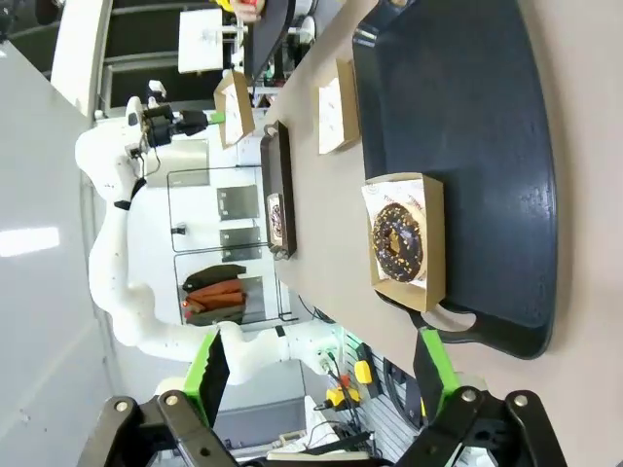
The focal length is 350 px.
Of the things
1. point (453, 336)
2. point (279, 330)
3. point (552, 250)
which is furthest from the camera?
point (279, 330)

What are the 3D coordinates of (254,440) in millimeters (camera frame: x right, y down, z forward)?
(-843, 2902, 4541)

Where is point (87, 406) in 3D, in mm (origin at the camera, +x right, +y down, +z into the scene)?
(-2251, 1650, 2746)

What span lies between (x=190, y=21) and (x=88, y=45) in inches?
67.72

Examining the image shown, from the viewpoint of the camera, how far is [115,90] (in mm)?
4026

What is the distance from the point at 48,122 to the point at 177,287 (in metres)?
2.508

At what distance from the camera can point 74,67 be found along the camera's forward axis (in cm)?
327.3

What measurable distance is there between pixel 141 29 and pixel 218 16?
205.0 centimetres

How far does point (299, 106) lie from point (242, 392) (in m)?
4.377

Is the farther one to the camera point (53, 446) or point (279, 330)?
point (53, 446)

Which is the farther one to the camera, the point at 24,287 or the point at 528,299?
the point at 24,287

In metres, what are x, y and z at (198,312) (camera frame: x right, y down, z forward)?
(-1.368, 0.857, 4.022)

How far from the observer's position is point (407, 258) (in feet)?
1.291

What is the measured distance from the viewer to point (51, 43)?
10.170 feet

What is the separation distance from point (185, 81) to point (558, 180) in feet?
16.483

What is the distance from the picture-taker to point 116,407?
8.5 centimetres

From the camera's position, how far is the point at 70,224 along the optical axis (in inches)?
122.83

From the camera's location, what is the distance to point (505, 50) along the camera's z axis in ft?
0.791

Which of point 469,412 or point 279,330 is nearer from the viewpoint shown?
point 469,412

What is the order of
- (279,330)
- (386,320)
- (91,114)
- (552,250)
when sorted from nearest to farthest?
(552,250), (386,320), (279,330), (91,114)

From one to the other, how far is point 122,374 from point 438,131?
4813 mm

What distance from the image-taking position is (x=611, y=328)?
18.1 centimetres

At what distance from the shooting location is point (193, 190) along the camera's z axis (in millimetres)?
4282
